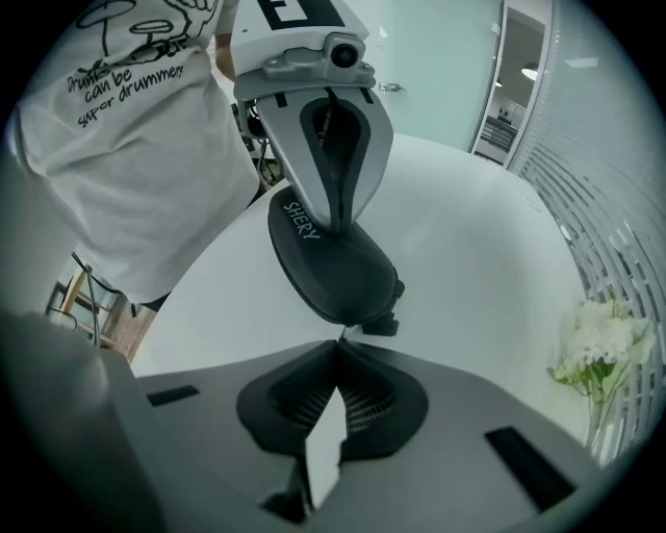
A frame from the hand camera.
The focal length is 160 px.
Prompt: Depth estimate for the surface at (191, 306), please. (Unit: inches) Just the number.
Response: 5.5

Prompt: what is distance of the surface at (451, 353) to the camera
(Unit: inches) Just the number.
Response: 4.0

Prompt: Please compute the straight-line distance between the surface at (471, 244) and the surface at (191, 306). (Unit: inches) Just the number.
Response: 13.1

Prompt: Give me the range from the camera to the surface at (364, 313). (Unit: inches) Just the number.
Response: 3.4

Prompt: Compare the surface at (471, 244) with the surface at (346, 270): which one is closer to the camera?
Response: surface at (346, 270)

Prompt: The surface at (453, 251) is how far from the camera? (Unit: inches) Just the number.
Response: 5.9

